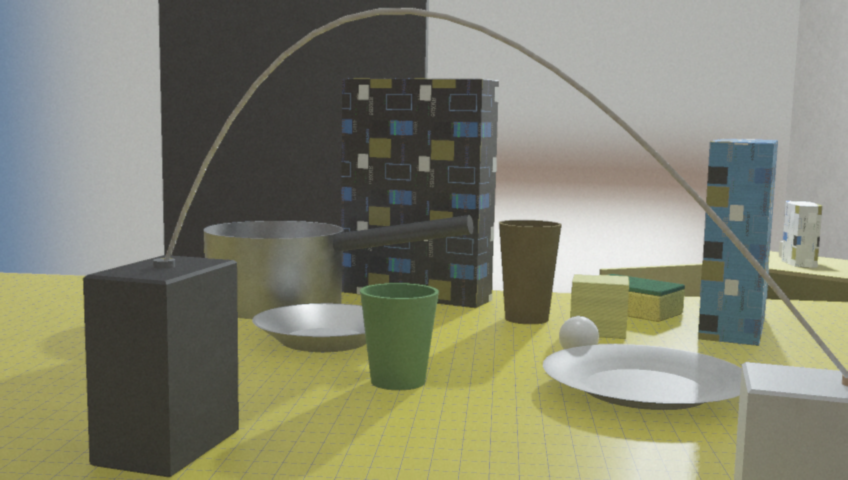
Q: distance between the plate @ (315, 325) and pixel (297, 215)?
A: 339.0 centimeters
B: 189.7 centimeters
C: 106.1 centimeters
B: 189.7 centimeters

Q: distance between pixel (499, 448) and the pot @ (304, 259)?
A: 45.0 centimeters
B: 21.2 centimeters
A: 45.0 centimeters

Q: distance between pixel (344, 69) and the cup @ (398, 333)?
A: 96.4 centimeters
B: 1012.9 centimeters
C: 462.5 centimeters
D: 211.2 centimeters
D: 211.2 centimeters

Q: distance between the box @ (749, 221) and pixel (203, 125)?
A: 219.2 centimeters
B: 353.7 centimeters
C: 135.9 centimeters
A: 219.2 centimeters

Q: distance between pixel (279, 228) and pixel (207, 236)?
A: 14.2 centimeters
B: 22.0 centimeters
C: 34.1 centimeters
A: 14.2 centimeters

